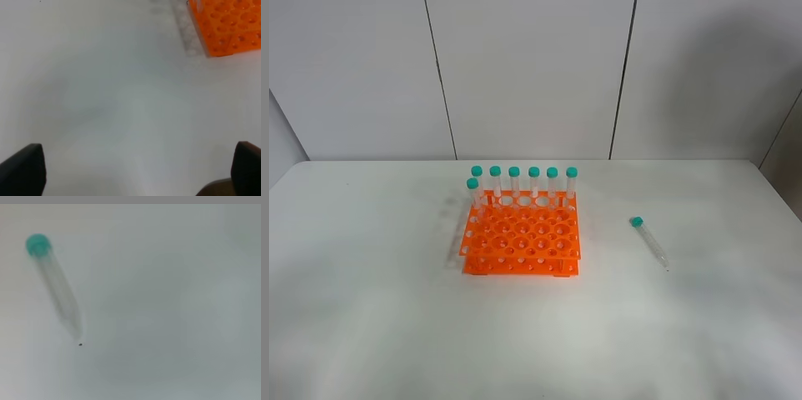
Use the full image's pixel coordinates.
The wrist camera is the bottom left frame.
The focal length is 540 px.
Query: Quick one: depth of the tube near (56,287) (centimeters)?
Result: 48.3 centimeters.
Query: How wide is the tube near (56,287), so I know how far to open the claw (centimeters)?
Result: 2.0 centimeters.
